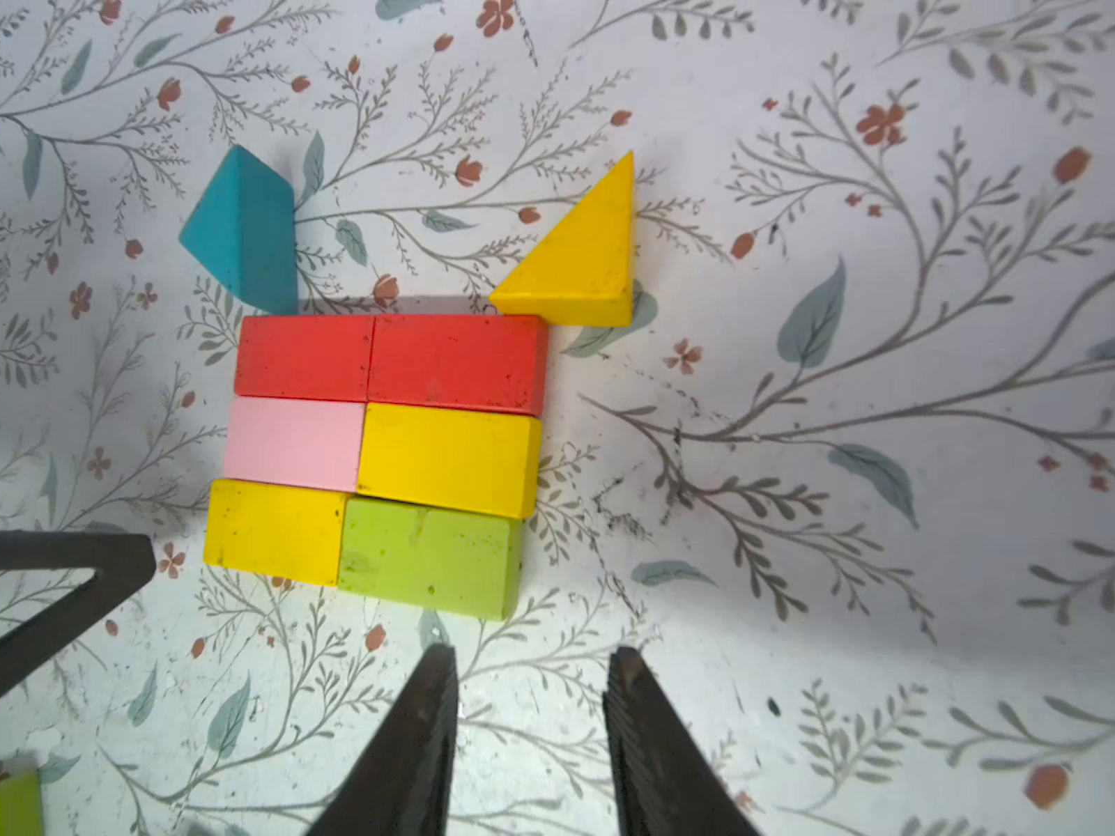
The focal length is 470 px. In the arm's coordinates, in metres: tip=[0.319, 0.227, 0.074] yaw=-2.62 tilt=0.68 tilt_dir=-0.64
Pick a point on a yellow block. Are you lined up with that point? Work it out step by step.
Yellow block: pixel (382, 464)
Where the gripper would land if it went straight down: (589, 609)
Error right in the picture ~ -0.068 m
Error up in the picture ~ 0.042 m
Picture right, in the arm's axes = (cos(yaw), sin(yaw)) = (cos(-2.62), sin(-2.62)) = (-0.867, -0.498)
Picture up, in the arm's axes = (-sin(yaw), cos(yaw)) = (0.498, -0.867)
Move = error right * picture right + error up * picture up = -0.068 * (-0.867, -0.498) + 0.042 * (0.498, -0.867) = (0.080, -0.003) m
Goal = tip + move = (0.319, 0.227) + (0.080, -0.003) = (0.399, 0.224) m
Distance to move = sqrt(0.080**2 + (-0.003)**2) = 0.080 m
Lined up (within 0.02 m)? 0.080 >= 0.02, so no
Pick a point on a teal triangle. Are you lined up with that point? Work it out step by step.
Teal triangle: pixel (243, 232)
Where the gripper would land if it went straight down: (589, 609)
Error right in the picture ~ -0.122 m
Error up in the picture ~ 0.122 m
Picture right, in the arm's axes = (cos(yaw), sin(yaw)) = (cos(-2.62), sin(-2.62)) = (-0.867, -0.498)
Picture up, in the arm's axes = (-sin(yaw), cos(yaw)) = (0.498, -0.867)
Move = error right * picture right + error up * picture up = -0.122 * (-0.867, -0.498) + 0.122 * (0.498, -0.867) = (0.167, -0.045) m
Goal = tip + move = (0.319, 0.227) + (0.167, -0.045) = (0.486, 0.182) m
Distance to move = sqrt(0.167**2 + (-0.045)**2) = 0.173 m
Lined up (within 0.02 m)? 0.173 >= 0.02, so no
